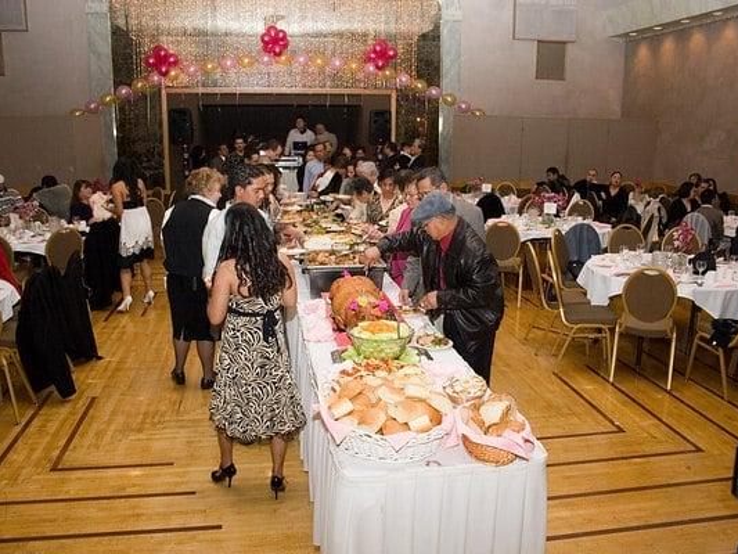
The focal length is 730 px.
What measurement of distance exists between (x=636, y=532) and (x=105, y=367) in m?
4.16

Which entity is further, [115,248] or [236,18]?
[236,18]

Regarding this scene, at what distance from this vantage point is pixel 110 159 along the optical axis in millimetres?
13325

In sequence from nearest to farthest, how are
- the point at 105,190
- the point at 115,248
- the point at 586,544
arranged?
1. the point at 586,544
2. the point at 115,248
3. the point at 105,190

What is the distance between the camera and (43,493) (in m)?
3.91

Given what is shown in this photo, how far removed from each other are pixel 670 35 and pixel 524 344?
8.82m

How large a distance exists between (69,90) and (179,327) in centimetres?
958

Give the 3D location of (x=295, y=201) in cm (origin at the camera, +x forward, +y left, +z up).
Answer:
(874, 88, 90)

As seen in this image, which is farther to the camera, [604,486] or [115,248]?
[115,248]

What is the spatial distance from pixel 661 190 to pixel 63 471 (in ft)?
39.5

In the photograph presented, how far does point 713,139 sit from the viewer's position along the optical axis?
1179cm

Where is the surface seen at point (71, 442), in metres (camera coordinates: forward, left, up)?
(4.53, 1.85, -1.03)

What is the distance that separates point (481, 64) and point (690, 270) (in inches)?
356

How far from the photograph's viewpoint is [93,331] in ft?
21.7

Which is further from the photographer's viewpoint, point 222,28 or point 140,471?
point 222,28

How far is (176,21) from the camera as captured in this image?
13.5 m

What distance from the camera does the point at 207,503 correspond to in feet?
12.6

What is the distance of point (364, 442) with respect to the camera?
2447mm

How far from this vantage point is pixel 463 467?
2.53m

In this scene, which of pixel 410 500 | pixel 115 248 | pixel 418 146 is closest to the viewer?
pixel 410 500

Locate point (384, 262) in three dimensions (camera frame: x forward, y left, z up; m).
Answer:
(4.39, -0.09, 0.09)

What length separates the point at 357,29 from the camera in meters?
14.1

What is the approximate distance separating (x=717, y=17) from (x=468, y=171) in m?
4.89
